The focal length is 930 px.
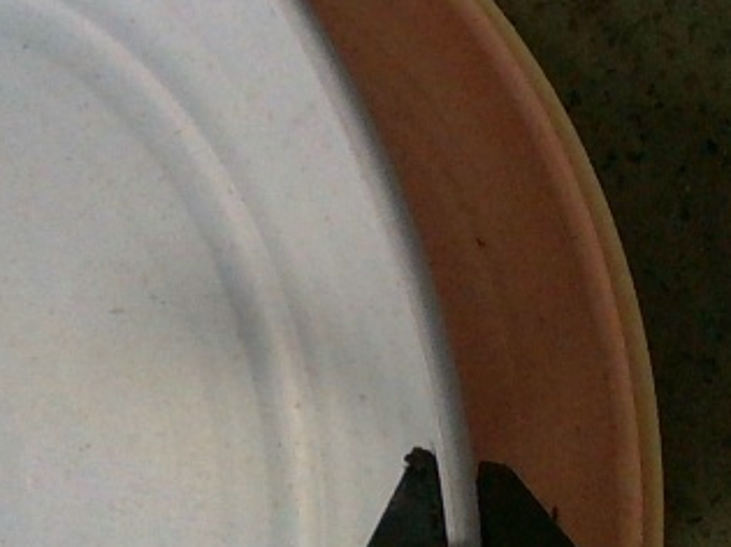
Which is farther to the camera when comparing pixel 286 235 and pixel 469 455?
pixel 286 235

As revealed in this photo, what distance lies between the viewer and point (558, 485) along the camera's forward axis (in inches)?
5.04

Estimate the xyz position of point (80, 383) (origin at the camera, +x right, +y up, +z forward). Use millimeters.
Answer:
(-41, -16, 132)

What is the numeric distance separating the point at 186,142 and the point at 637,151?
0.068 m

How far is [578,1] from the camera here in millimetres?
146

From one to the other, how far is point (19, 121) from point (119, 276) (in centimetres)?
2.9

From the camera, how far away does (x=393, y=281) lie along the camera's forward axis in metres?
0.082

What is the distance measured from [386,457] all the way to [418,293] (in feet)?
0.121

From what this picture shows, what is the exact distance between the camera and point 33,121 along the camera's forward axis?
0.443 ft

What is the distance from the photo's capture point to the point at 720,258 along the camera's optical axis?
0.137 meters

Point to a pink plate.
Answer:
(532, 256)

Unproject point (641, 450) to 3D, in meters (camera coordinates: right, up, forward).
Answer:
(0.037, -0.024, 0.123)

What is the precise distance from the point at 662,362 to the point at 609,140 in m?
0.035

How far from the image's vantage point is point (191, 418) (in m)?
0.126

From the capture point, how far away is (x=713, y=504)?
13.8cm

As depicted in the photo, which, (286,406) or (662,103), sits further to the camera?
(662,103)

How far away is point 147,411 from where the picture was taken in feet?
0.421

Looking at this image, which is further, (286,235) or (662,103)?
(662,103)
